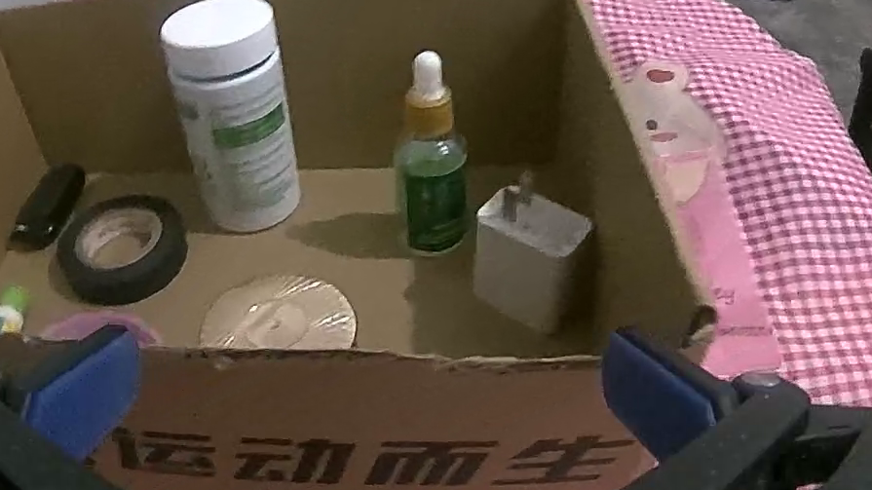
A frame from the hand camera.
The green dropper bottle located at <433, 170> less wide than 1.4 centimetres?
No
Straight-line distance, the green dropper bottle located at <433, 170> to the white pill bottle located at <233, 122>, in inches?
3.6
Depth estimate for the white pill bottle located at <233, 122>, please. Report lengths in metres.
0.322
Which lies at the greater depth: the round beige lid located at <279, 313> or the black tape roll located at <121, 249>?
black tape roll
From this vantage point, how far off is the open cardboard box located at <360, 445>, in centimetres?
19.1
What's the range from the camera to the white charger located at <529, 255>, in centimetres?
28.0
